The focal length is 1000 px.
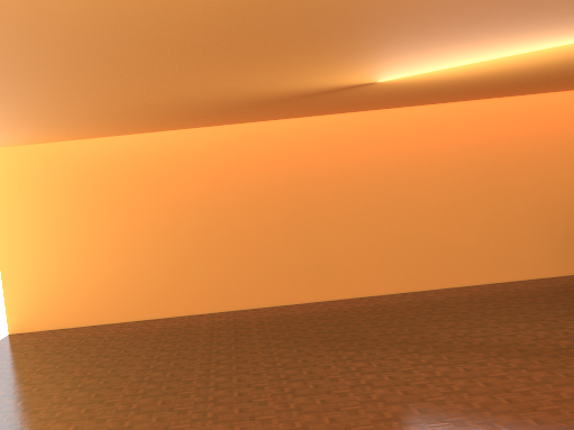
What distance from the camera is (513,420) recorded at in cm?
428

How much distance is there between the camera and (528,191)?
9.58 metres

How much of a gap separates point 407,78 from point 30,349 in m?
3.84

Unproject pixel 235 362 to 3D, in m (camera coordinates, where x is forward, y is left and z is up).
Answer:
(6.49, 0.34, -0.97)

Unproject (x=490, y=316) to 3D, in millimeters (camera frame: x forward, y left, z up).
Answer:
(7454, -1521, -758)

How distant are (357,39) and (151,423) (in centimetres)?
210

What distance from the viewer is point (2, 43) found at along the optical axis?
3.64 metres

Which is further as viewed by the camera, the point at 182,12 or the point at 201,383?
the point at 201,383

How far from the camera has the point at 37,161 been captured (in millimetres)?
9288

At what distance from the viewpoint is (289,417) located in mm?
4745

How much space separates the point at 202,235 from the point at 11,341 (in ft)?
6.59

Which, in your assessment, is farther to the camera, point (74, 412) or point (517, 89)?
point (517, 89)

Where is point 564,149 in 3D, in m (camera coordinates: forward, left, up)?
(9.59, -2.63, 0.61)

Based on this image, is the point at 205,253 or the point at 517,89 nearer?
the point at 517,89

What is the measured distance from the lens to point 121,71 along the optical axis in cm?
472

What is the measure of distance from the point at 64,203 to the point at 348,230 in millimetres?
2682

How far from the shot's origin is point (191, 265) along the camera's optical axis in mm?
9398

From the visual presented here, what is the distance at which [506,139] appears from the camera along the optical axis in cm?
956

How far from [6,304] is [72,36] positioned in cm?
612

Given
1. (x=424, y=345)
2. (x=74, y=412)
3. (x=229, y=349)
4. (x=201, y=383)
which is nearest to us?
(x=74, y=412)

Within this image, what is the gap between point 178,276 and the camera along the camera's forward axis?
30.8ft

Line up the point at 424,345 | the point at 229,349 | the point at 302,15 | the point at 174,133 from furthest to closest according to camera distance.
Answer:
the point at 174,133 > the point at 229,349 > the point at 424,345 > the point at 302,15

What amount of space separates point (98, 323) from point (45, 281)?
2.09ft
